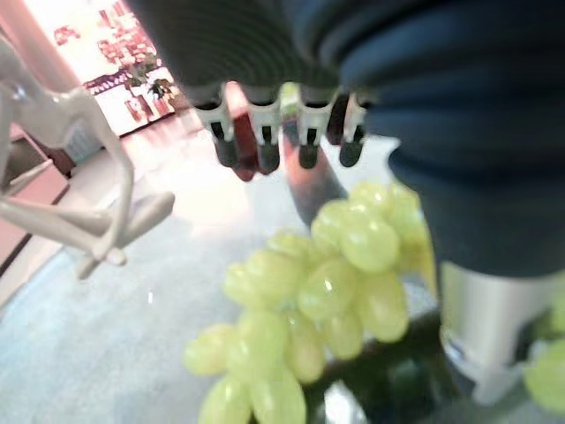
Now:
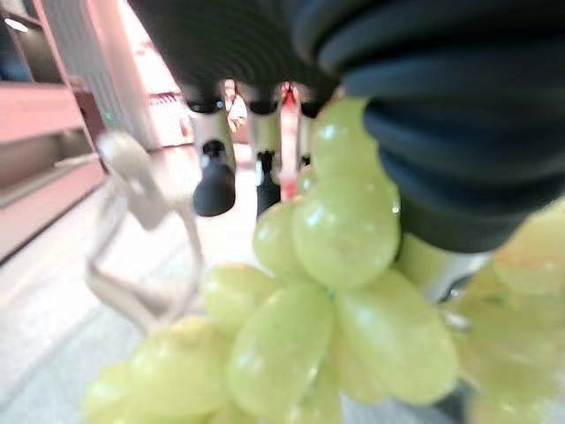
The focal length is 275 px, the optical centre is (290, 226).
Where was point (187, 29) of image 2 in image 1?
on the gripper
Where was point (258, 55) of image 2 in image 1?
on the gripper
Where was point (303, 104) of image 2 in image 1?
on the gripper
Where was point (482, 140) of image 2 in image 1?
on the gripper
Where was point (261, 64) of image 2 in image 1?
on the gripper
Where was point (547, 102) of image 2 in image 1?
on the gripper
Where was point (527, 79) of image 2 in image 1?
on the gripper
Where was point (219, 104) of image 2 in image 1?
on the gripper
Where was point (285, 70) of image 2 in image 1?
on the gripper
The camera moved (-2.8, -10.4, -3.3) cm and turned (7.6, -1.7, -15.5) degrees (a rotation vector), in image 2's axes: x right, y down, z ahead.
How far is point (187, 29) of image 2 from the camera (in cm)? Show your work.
Same point in image 1: it moves with the camera, so can't triangulate
Depth ≈ 6.0 cm
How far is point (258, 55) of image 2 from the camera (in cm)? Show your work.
Same point in image 1: it moves with the camera, so can't triangulate
Depth ≈ 6.8 cm
